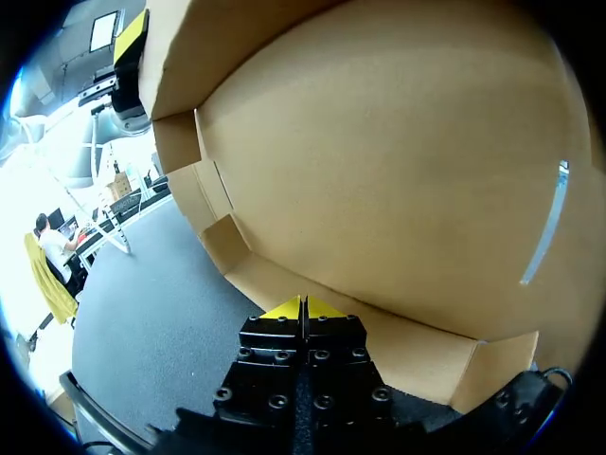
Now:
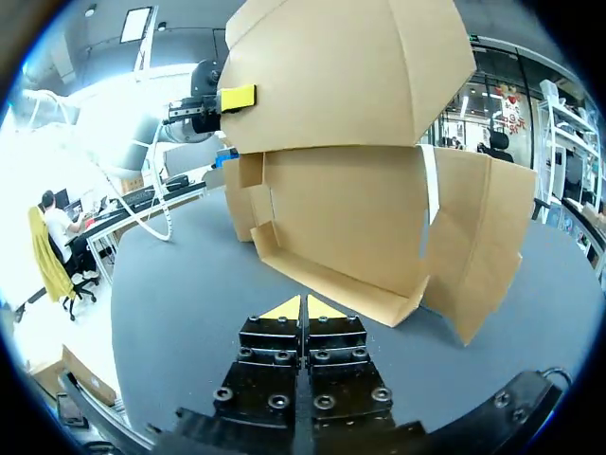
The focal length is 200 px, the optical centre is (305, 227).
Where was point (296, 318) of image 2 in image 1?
on the gripper
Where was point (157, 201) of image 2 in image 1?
[144, 205]
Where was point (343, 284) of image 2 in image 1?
hidden
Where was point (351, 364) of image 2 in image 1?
on the gripper
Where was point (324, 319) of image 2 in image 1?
on the gripper
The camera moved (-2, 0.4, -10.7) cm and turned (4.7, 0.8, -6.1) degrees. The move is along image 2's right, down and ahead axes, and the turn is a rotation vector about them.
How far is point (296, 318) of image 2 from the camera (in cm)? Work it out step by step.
Same point in image 1: it moves with the camera, so can't triangulate
Depth by eye ~ 9.1 cm
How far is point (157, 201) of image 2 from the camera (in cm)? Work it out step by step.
Same point in image 1: (144, 205)
Lens distortion: too large to triangulate
Depth by eye ~ 101.2 cm
